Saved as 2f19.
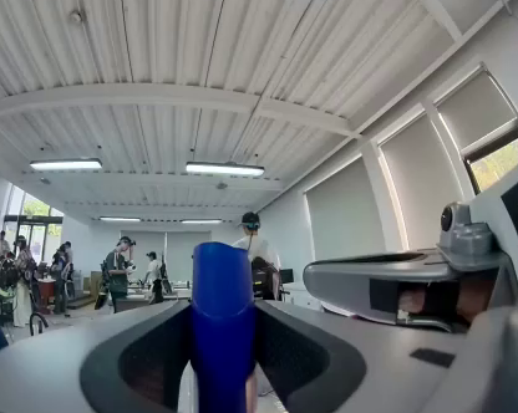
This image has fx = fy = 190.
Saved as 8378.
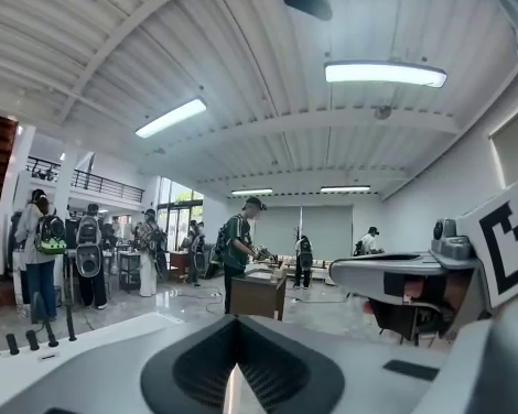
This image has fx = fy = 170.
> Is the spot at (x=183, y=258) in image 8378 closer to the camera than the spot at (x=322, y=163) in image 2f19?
No
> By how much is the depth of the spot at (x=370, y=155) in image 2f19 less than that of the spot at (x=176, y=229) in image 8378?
2.2 m
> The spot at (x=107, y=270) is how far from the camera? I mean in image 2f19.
2.3 m
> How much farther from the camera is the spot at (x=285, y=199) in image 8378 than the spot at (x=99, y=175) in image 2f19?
2.5 m
